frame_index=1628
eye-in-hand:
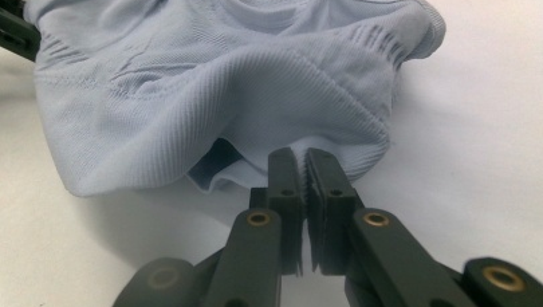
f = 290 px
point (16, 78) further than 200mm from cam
Yes.
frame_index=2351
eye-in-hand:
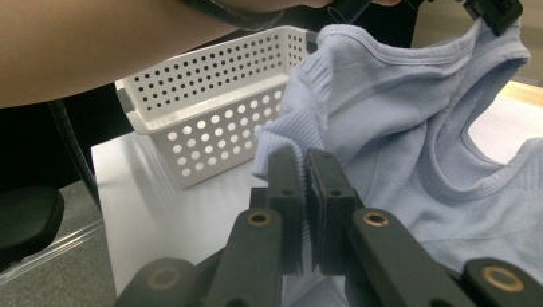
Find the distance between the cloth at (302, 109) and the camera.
127mm.
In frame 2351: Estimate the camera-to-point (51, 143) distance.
1193mm.
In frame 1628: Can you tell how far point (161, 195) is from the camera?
165mm.
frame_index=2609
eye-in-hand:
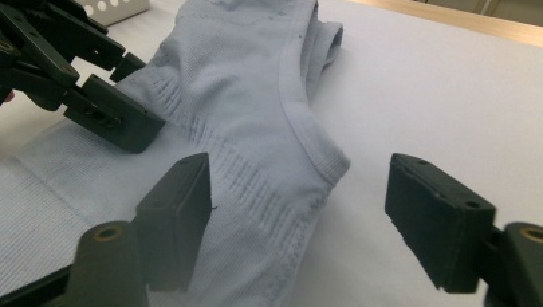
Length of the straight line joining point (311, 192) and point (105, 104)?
113mm.
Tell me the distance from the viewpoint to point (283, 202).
141mm.
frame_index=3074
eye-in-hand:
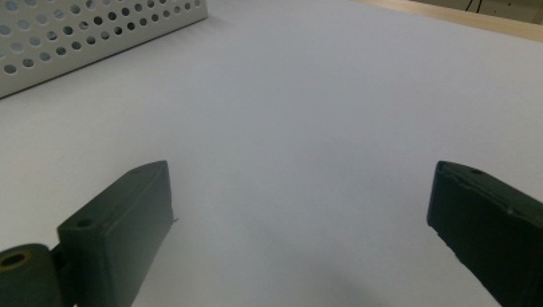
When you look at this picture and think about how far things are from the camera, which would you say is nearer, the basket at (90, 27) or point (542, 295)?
Point (542, 295).
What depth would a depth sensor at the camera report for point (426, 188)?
172mm.
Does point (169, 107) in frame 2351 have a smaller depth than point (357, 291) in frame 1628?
No.
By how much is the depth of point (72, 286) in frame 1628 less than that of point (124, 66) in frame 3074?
170mm.
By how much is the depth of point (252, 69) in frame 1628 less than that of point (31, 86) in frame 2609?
40mm.
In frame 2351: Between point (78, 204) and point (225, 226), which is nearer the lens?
Point (225, 226).
